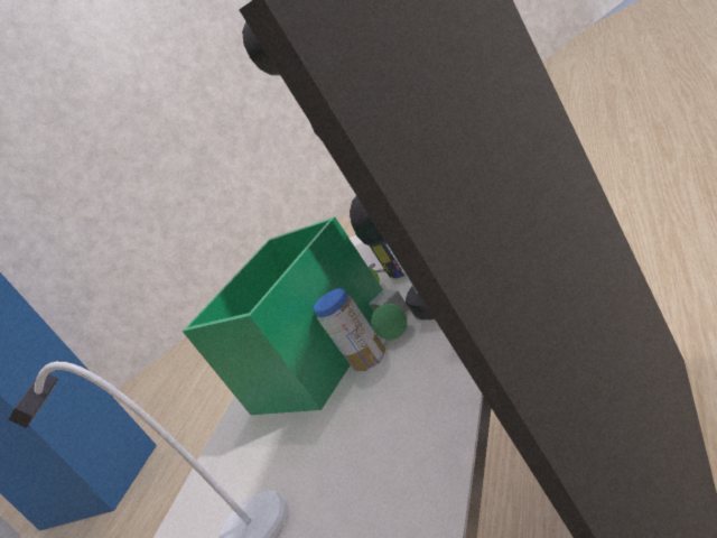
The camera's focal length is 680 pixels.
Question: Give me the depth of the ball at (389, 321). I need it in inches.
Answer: 48.1 inches.

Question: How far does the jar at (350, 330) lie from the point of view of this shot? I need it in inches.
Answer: 46.5 inches.

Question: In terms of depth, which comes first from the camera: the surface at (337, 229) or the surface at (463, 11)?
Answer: The surface at (463, 11).

